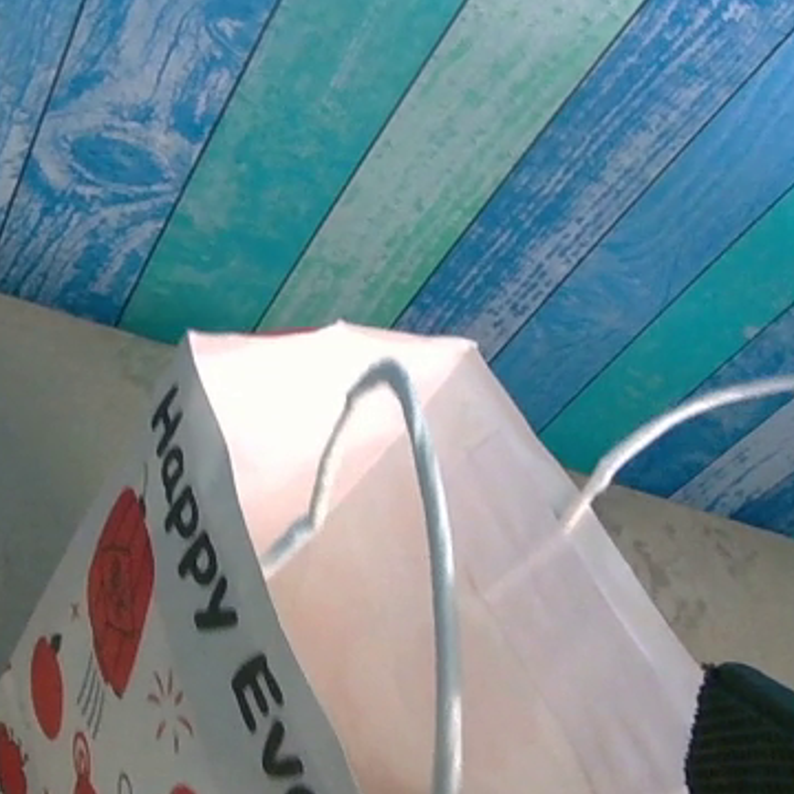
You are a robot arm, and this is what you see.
- What tool-frame translation puts the tip on the bag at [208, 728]?
a: 1.9 cm left, then 8.5 cm down, then 7.7 cm forward
b: 1.9 cm left, then 8.5 cm up, then 7.7 cm forward
- a
